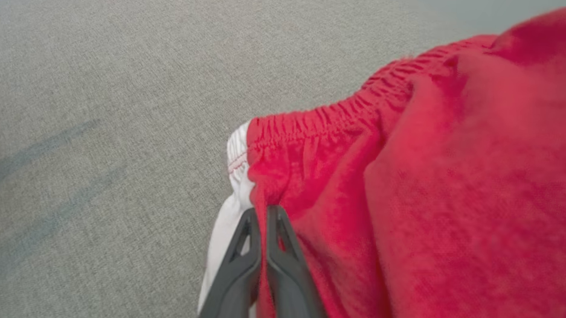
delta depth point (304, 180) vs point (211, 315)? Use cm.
6.1
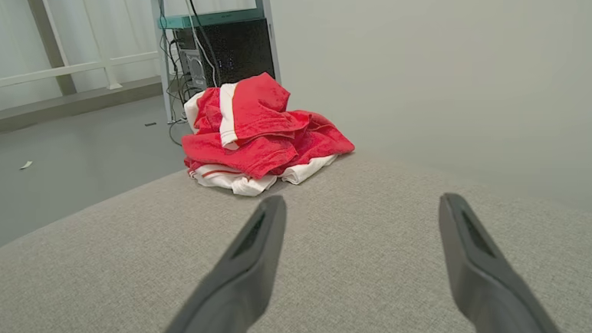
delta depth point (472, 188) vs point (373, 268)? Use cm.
11.6
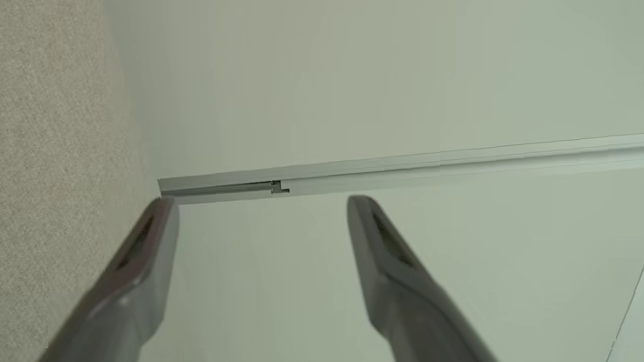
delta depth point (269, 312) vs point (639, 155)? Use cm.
15.7
